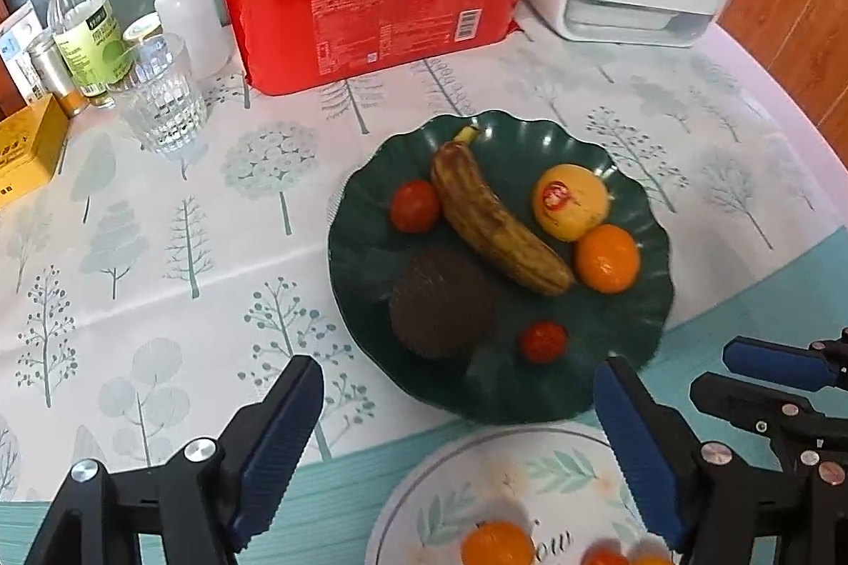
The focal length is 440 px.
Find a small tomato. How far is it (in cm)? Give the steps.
Pixel: (415, 206)
Opposite edges: (415, 179), (415, 233)
Size in pixels = 233 − 179 = 54 px
Actual size ≈ 3.7 cm
Distance from the camera = focal length × actual size / size in pixels = 440 × 3.7 / 54 = 30.1 cm
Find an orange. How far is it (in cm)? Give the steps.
Pixel: (607, 258)
Opposite edges: (591, 288), (623, 230)
Size in pixels = √((623 − 591)² + (288 − 230)²) = 66 px
Actual size ≈ 4.5 cm
Distance from the camera = focal length × actual size / size in pixels = 440 × 4.5 / 66 = 30.0 cm
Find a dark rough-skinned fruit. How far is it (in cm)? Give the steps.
Pixel: (441, 305)
Opposite edges: (412, 350), (474, 261)
Size in pixels = √((474 − 412)² + (350 − 261)²) = 108 px
Actual size ≈ 6.1 cm
Distance from the camera = focal length × actual size / size in pixels = 440 × 6.1 / 108 = 24.9 cm
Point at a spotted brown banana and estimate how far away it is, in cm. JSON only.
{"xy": [499, 230], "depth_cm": 28.0}
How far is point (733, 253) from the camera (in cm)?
33.7
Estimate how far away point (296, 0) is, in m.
0.29
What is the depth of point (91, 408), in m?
0.23
